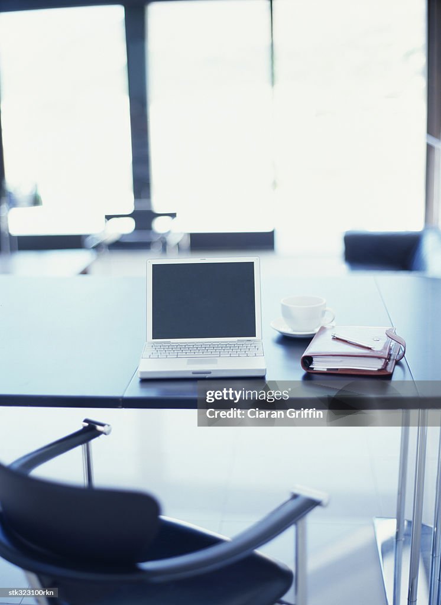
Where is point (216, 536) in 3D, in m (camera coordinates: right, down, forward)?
(-0.01, 0.45, 1.22)

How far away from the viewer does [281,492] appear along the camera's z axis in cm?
216

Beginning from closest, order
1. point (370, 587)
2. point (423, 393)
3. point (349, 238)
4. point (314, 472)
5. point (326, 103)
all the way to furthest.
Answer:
point (423, 393) → point (370, 587) → point (314, 472) → point (349, 238) → point (326, 103)

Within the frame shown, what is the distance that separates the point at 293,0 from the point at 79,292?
15.7ft

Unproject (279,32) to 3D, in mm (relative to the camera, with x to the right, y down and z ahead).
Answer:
(563, -2555, 5969)

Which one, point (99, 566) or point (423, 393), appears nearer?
point (99, 566)

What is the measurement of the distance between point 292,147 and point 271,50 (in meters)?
0.93

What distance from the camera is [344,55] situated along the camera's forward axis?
5926mm

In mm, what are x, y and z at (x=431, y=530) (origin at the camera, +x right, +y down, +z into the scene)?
(655, 710, 1960)

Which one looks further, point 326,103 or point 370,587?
point 326,103

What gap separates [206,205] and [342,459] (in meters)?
4.38

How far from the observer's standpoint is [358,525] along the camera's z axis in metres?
1.98

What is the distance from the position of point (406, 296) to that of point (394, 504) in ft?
2.31

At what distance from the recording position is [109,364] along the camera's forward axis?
1.47 m

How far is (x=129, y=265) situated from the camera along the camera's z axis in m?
5.89

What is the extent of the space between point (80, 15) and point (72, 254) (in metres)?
2.98

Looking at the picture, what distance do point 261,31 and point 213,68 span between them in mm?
564

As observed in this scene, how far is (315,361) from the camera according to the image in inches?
54.2

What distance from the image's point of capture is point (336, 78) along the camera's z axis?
5.99m

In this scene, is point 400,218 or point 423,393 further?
point 400,218

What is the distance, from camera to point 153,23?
6.12 meters

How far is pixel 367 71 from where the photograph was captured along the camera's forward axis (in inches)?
233

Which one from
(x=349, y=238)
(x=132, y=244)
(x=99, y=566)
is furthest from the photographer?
(x=132, y=244)
